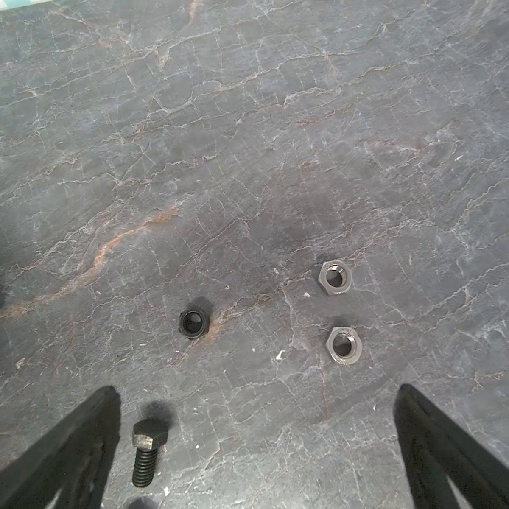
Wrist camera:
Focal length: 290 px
In a mirror-image copy of the picture, is the black screw near <149, 437> farther left than the hex nut near <345, 352>?
=> no
If the camera were rotated 180 degrees about its viewing axis, would the black screw near <149, 437> appear to the right of the gripper?
=> yes
The hex nut near <345, 352> sits toward which compass direction, east or west, if this photo was taken with the camera level and looking south?
=> west
